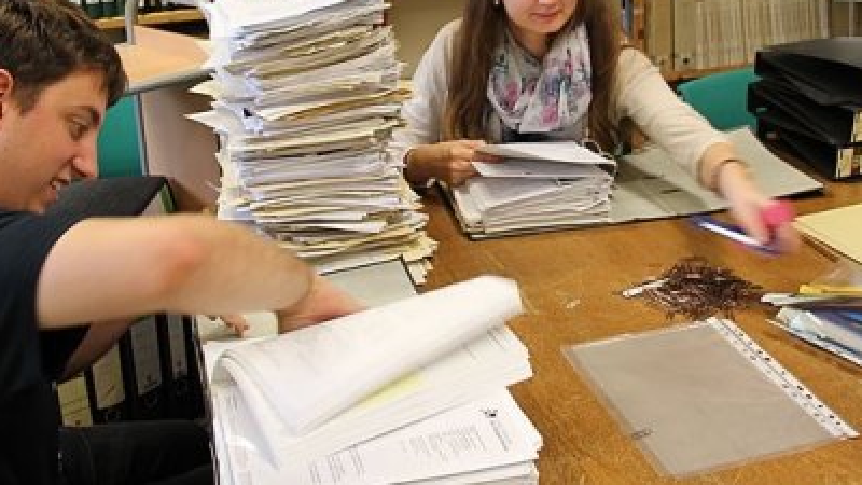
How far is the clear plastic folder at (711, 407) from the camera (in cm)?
125.6
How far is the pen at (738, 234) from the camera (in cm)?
173.1
